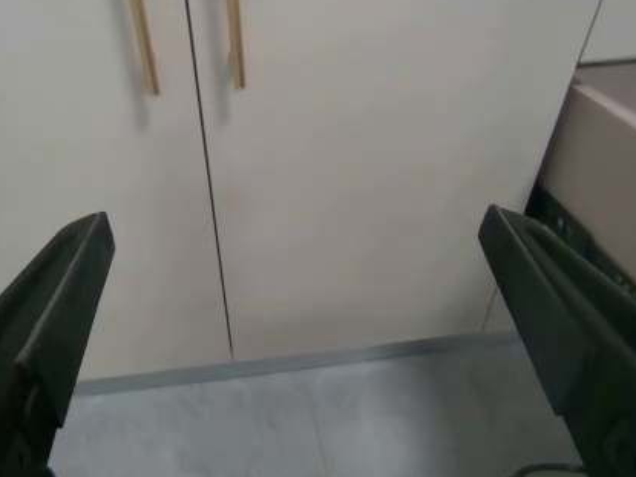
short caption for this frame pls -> Gripper facing white cabinet doors
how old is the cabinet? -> Can't tell its age from a photo.
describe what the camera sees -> Two dark gripper fingers frame white cabinet doors with gold-coloured handles above a grey floor.
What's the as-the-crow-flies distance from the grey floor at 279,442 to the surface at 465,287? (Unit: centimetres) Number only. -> 36.9
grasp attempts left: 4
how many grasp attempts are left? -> 4 attempts
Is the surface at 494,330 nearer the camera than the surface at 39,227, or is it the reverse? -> surface at 39,227
